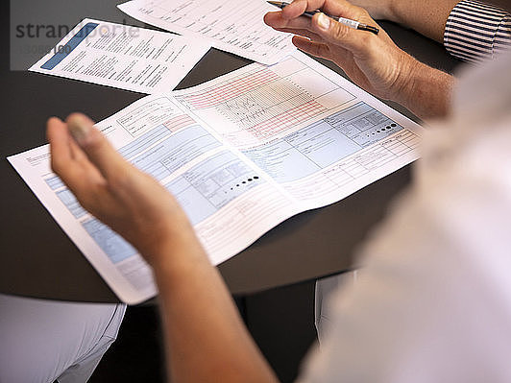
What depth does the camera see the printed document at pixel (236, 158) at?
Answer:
1.014 metres.
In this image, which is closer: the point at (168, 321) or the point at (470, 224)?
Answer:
The point at (470, 224).
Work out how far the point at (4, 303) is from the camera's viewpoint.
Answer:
1.103 metres.
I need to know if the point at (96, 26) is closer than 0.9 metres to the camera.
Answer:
No.
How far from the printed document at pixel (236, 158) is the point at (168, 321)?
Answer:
0.261 metres.
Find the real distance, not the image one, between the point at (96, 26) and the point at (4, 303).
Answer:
0.391 metres.
